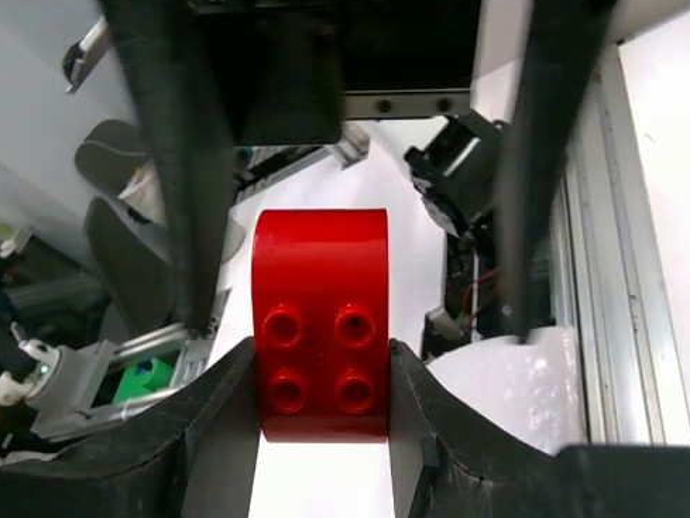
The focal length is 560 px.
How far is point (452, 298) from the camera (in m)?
0.548
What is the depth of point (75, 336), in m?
2.779
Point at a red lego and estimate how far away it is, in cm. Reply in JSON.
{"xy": [321, 315], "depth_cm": 12.8}
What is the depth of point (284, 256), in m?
0.128
